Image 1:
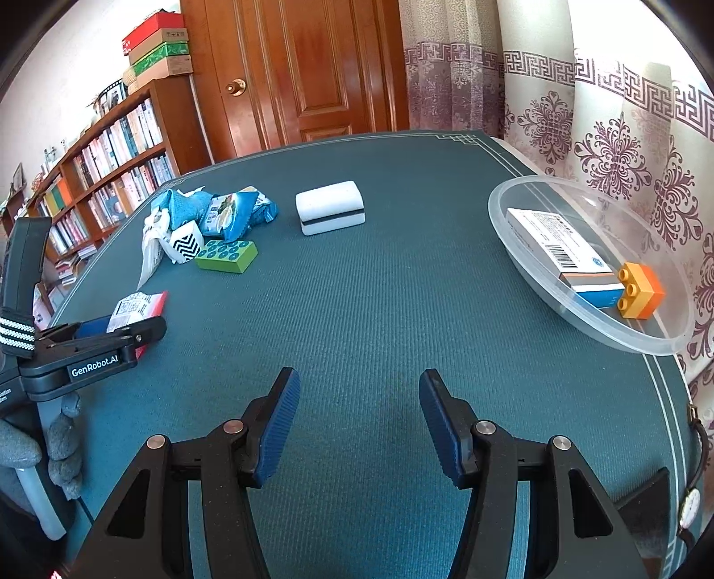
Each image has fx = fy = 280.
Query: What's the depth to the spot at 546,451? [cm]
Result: Roughly 6.2 centimeters
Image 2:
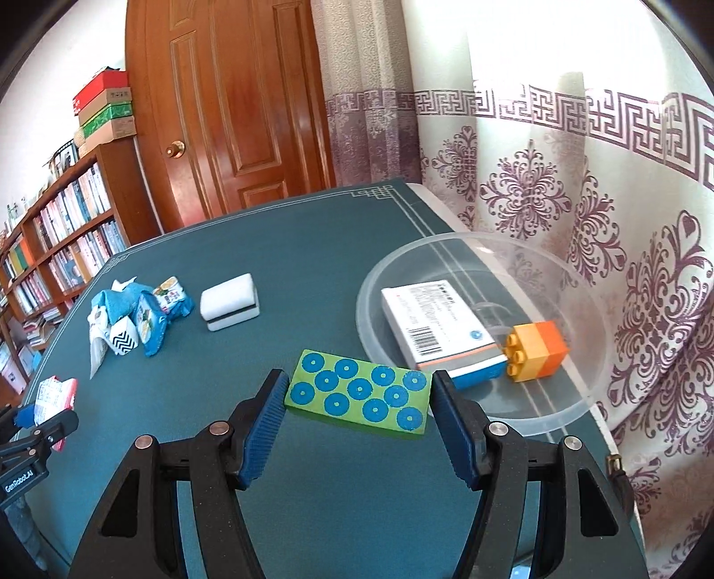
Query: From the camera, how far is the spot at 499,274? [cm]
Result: Roughly 27.7 centimeters
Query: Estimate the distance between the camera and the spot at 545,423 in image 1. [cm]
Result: Roughly 11.1 centimeters
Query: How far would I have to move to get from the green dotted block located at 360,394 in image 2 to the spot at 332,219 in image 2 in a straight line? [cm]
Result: Roughly 36.5 centimeters
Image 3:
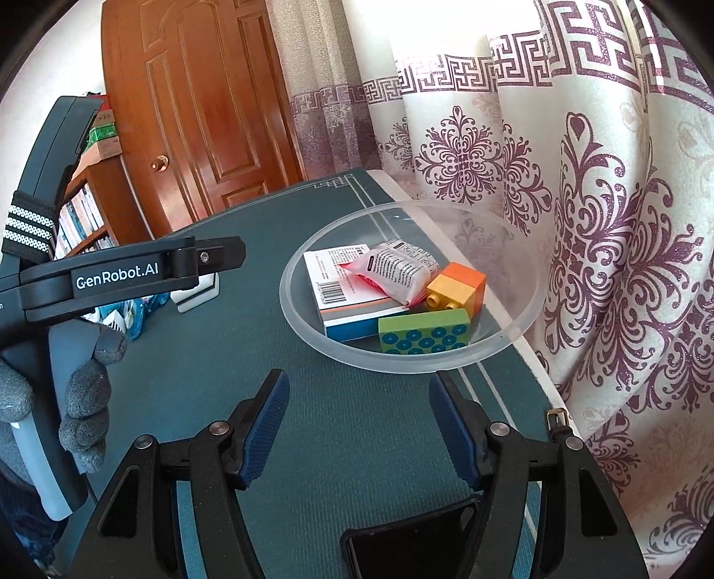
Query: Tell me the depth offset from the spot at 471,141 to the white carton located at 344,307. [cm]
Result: Roughly -8.9 centimeters
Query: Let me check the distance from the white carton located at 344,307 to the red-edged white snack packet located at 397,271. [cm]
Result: Roughly 4.6 centimeters
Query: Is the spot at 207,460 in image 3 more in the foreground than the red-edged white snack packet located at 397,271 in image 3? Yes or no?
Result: Yes
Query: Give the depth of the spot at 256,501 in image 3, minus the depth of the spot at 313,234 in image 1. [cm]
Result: -12.0 centimeters
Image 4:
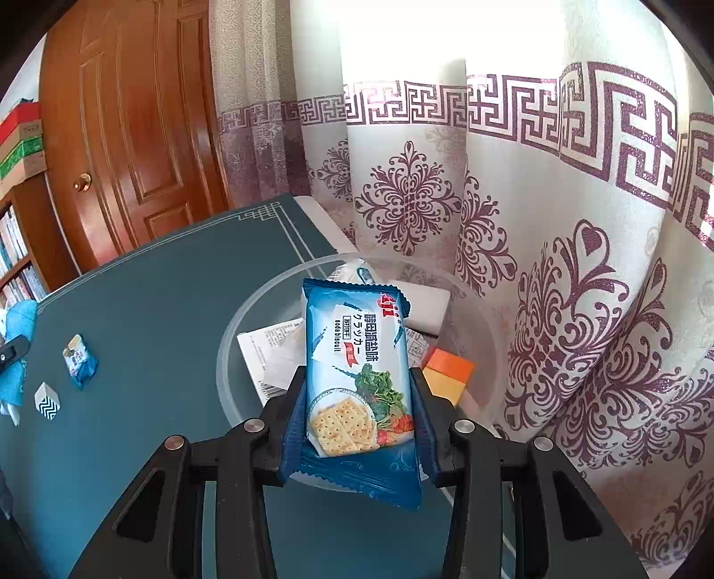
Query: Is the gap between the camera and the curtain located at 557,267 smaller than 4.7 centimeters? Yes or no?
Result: No
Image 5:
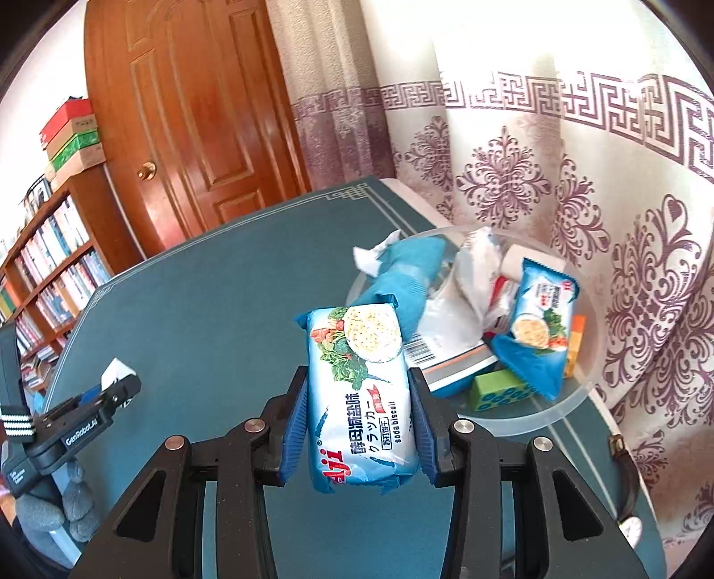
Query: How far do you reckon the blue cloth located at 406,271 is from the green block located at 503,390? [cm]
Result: Roughly 10.5 centimeters
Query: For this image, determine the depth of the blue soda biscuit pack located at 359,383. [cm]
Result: Roughly 10.1 centimeters
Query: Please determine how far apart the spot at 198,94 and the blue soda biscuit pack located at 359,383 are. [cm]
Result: Roughly 108.8 centimeters
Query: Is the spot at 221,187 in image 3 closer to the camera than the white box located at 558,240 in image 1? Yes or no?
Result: No
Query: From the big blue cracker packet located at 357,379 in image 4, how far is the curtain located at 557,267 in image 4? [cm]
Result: Roughly 10.9 centimeters
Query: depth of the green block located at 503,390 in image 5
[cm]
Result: Roughly 15.1 centimeters
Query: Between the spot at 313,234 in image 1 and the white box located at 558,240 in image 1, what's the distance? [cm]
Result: Roughly 21.0 centimeters
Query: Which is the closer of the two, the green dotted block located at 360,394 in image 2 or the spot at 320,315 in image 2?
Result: The green dotted block located at 360,394 in image 2
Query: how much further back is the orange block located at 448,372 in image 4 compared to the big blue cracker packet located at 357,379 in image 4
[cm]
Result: Roughly 6.7 centimeters
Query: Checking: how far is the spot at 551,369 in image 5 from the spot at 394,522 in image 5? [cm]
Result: Roughly 13.5 centimeters
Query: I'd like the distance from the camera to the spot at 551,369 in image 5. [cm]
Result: Roughly 13.3 centimeters
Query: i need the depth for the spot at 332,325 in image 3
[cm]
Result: Roughly 18.3 centimeters
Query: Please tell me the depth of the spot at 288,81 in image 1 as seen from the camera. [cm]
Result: Roughly 73.3 centimeters
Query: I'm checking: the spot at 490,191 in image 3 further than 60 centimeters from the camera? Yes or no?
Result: No
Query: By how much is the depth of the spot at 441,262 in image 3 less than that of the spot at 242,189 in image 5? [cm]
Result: 64.5 centimeters
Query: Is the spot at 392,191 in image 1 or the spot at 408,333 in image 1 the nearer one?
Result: The spot at 408,333 in image 1
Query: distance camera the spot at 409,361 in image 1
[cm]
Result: Roughly 15.2 centimeters
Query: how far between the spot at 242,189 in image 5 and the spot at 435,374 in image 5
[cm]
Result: Roughly 100.7 centimeters
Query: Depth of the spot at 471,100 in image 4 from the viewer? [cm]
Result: Roughly 15.1 centimeters
